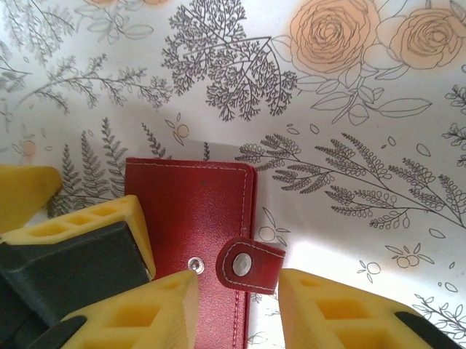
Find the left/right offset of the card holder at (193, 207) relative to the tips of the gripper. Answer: left: 2.1 cm
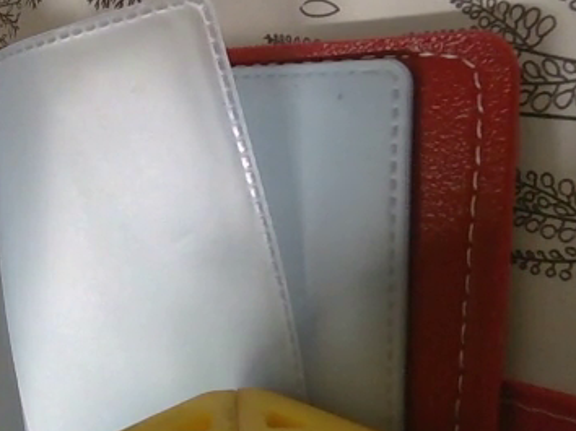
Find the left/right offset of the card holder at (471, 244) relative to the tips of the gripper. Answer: right: 2.6 cm
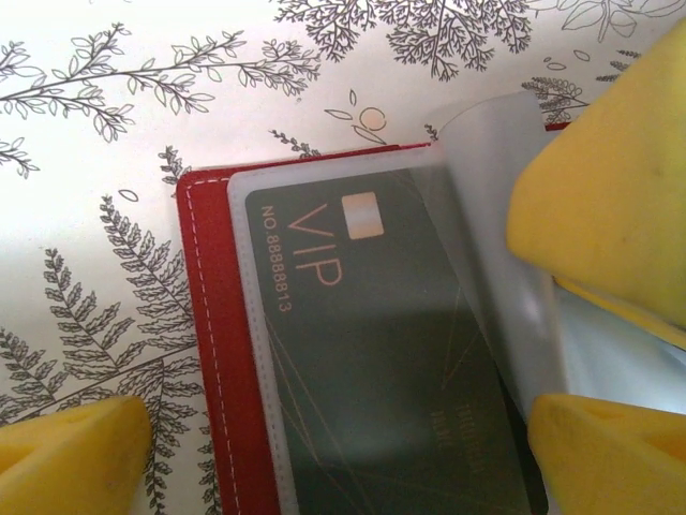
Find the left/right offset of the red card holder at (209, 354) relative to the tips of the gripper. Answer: left: 3.3 cm
